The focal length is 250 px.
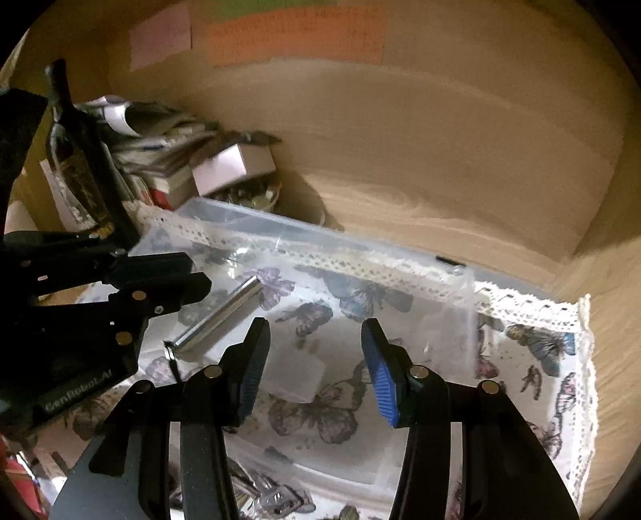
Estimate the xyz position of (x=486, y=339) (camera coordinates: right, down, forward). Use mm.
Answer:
(168, 72, 192)

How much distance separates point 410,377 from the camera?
6.9 centimetres

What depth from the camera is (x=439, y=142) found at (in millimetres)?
206

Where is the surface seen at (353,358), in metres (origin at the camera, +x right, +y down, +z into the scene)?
(0.031, 0.075, 0.187)

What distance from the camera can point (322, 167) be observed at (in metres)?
0.275

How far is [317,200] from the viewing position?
0.310 meters

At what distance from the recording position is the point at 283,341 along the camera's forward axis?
7.73 inches

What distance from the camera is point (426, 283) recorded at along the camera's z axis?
23.3 centimetres

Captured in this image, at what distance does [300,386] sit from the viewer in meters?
0.170

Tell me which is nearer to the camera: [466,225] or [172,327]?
[172,327]

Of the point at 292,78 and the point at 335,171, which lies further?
the point at 335,171

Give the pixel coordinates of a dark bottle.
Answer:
[76, 161]

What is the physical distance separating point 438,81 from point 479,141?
0.240 ft

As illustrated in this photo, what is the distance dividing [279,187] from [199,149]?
0.108 meters

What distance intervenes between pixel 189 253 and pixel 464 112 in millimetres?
328

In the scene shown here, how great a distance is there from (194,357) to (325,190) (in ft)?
0.772

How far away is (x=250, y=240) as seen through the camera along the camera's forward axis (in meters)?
0.249

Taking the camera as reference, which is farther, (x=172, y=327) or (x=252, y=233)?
(x=252, y=233)
